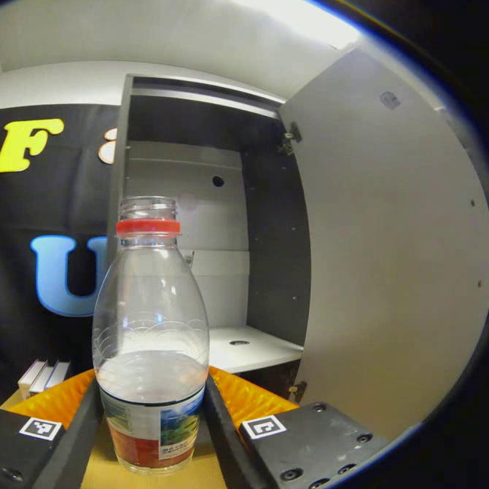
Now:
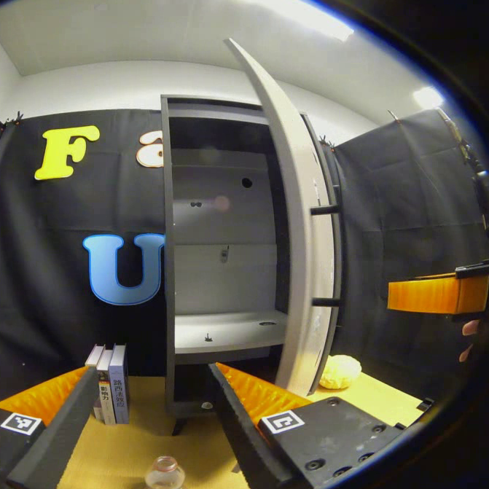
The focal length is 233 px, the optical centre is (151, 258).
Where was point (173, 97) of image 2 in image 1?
[141, 76]
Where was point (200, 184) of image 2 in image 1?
[166, 181]
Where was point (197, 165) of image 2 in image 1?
[165, 159]
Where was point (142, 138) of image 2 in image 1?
[107, 134]
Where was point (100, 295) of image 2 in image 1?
[47, 303]
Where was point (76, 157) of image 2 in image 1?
[35, 150]
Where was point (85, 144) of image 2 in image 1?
[46, 137]
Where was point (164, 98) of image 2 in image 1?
[130, 76]
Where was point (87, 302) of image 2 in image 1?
[30, 311]
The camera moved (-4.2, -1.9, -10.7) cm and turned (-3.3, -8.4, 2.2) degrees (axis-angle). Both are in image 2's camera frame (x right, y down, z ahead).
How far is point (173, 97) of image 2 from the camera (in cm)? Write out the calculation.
In image 1: (141, 76)
Lens distortion: too large to triangulate
Depth by eye ≈ 43.4 cm
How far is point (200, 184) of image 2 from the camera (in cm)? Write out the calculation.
In image 1: (166, 181)
Lens distortion: too large to triangulate
Depth by eye ≈ 70.7 cm
